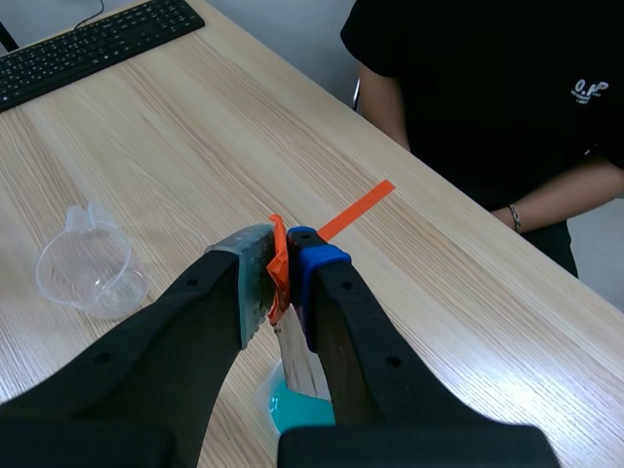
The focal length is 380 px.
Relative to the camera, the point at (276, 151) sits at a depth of 57.0cm.
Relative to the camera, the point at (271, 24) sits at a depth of 86.1cm.
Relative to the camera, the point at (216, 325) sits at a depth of 9.2cm.
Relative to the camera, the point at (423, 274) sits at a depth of 47.0cm.
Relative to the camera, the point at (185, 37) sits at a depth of 71.0cm.
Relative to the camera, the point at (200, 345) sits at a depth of 8.4cm.
